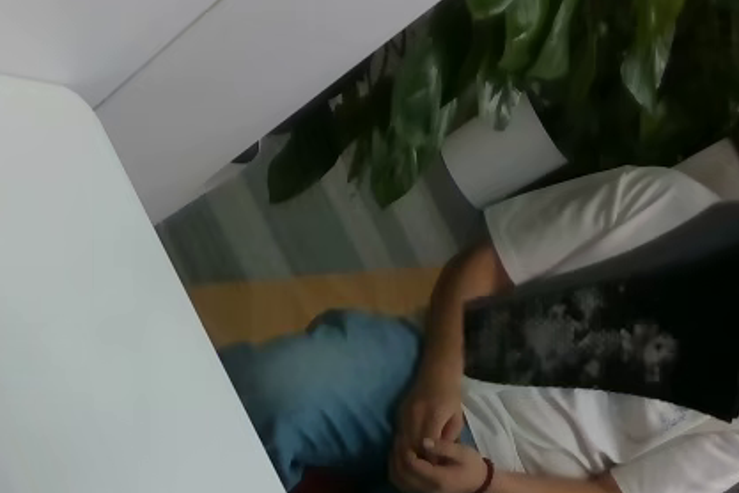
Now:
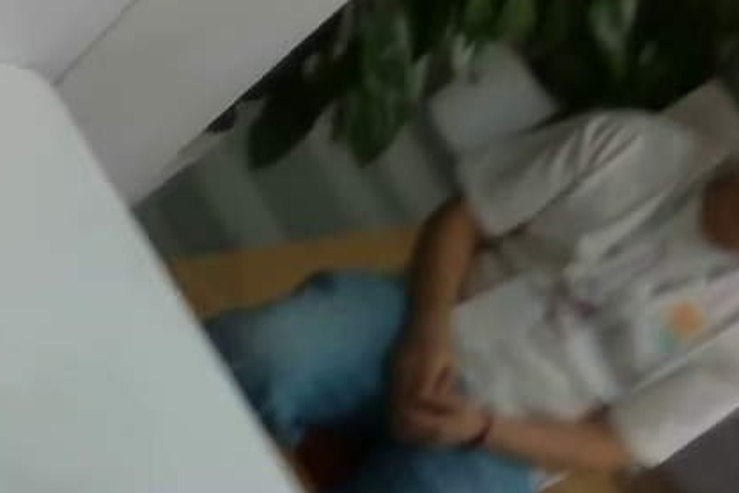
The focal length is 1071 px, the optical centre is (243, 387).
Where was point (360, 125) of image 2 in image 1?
[381, 167]
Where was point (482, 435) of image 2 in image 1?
[483, 487]
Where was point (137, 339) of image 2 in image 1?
[159, 368]
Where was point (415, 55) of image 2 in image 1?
[444, 98]
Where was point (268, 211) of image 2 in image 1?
[279, 245]
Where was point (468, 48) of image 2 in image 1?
[496, 95]
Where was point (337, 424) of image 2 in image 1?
[339, 465]
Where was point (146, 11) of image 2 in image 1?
[189, 40]
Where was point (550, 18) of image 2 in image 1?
[575, 76]
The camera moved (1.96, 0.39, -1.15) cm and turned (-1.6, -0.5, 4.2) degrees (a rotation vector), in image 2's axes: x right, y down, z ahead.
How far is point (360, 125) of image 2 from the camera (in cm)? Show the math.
Match in image 1: (381, 167)
Lens distortion: small
Corrected for the turn = (381, 167) rotated by (1.6, 0.5, -4.2) degrees = (374, 125)
Shift in x = 374 − 360 = 14 px
Pixels from centre = 374 − 243 = 131 px
Depth = (focal length × move right − pixels from centre × move ahead) / shift = (1071 × 1.96 − 131 × (-1.15)) / 14 = (2099.16 − (-150.65)) / 14 = 2249.81 / 14 = 160.7 cm
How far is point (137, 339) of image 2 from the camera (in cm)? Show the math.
Match in image 1: (159, 368)
Lens distortion: small
Corrected for the turn = (159, 368) rotated by (1.6, 0.5, -4.2) degrees = (166, 344)
Shift in x = 166 − 137 = 29 px
Pixels from centre = 166 − 243 = -77 px
Depth = (focal length × move right − pixels from centre × move ahead) / shift = (1071 × 1.96 − (-77) × (-1.15)) / 29 = (2099.16 − 88.55) / 29 = 2010.61 / 29 = 69.3 cm
